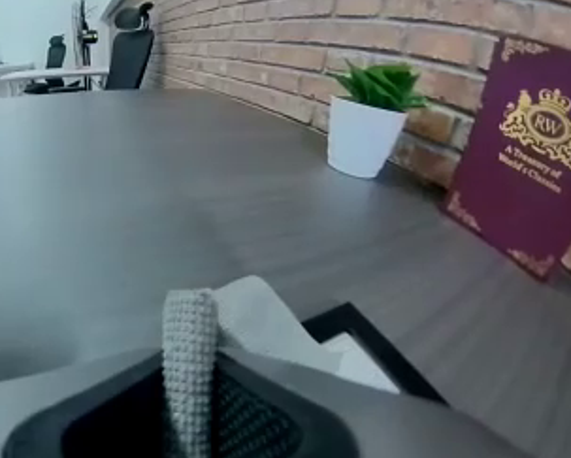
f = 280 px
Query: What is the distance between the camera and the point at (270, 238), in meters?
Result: 0.241 m.
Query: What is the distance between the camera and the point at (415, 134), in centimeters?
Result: 47.1 cm.
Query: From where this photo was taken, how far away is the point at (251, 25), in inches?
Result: 28.8 in.
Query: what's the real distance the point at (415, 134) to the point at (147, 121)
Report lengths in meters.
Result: 0.490 m.
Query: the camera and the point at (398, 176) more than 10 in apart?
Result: Yes.
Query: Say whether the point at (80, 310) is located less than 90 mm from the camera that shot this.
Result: No.
